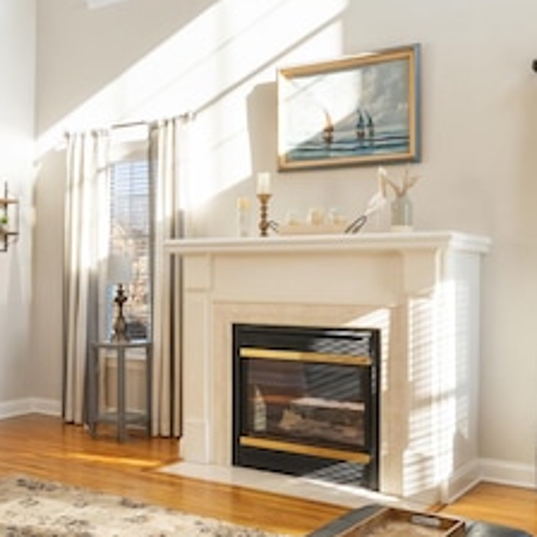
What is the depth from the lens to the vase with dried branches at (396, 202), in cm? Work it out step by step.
Edge pixels: (402, 169), (402, 228)
True size parallel to the image plane ≈ 34.9 cm
Apparent size = 228 - 169 = 59 px
Focal length ≈ 780 px
Depth = focal length · true size / apparent size = 780 · 34.9 / 59 = 461.4 cm
